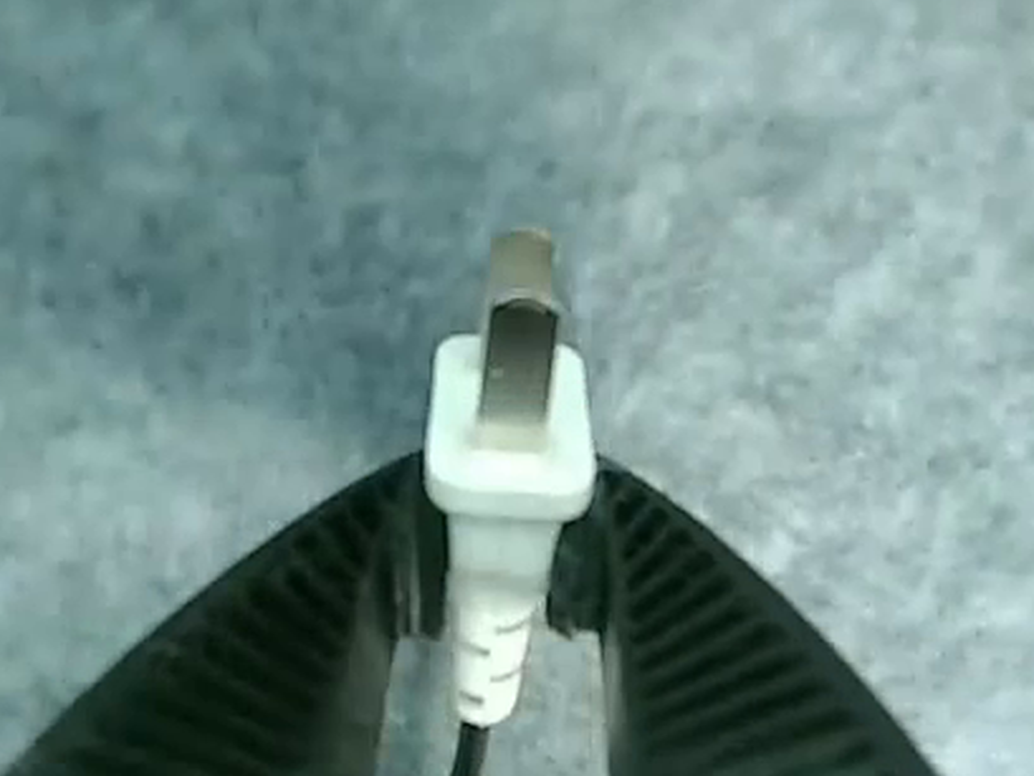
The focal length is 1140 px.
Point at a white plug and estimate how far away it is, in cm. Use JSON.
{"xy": [506, 423], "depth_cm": 10.0}
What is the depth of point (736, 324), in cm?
12.0
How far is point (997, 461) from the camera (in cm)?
12.6
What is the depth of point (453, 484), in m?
0.101
